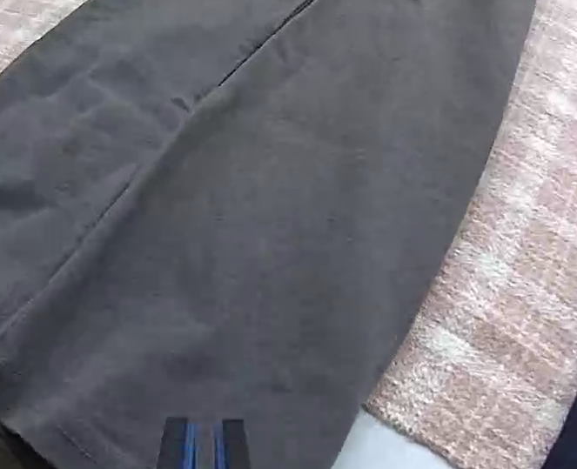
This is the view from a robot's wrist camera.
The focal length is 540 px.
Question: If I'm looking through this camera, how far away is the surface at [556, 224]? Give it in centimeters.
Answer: About 21.0 cm.

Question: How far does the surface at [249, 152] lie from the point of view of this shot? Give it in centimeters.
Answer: 22.2 cm or so.

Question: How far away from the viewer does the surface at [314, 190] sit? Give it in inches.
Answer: It's roughly 8.3 in from the lens.

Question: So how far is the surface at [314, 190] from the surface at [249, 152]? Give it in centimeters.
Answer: They're about 3.3 cm apart.

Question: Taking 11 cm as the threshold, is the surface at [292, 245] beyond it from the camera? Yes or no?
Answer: yes

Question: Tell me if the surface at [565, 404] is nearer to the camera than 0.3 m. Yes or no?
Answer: yes

